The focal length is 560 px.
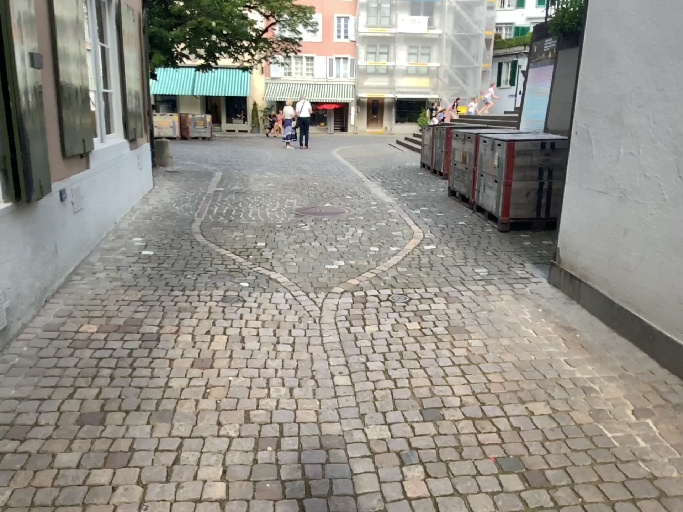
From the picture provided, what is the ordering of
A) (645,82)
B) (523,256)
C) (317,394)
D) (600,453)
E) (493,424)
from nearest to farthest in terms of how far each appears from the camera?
(600,453)
(493,424)
(317,394)
(645,82)
(523,256)

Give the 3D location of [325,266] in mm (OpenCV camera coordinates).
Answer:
(-85, 86, 4656)

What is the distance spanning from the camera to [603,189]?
3562 millimetres

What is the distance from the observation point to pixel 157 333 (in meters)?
3.33

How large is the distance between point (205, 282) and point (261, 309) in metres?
0.64

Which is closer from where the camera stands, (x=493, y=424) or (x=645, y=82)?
(x=493, y=424)

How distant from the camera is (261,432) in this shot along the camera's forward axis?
8.01ft

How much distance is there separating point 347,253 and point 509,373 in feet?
7.47

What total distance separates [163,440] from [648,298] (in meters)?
2.61

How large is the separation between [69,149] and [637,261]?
3.99m

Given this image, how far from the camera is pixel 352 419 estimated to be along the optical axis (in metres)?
2.57

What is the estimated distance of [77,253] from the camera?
4270 millimetres

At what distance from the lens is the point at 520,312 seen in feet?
12.2

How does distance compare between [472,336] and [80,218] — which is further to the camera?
[80,218]

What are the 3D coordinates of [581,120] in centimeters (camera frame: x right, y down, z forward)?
(164, -91, 377)

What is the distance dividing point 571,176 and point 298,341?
7.16 ft

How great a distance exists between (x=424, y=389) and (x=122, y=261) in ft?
9.23

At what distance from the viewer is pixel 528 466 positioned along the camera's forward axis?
2.23m

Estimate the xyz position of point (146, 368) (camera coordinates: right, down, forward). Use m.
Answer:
(-0.98, 0.58, 2.92)

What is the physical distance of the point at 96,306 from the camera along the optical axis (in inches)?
144

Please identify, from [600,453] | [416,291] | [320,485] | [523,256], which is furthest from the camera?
[523,256]

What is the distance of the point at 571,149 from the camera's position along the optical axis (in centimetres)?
391
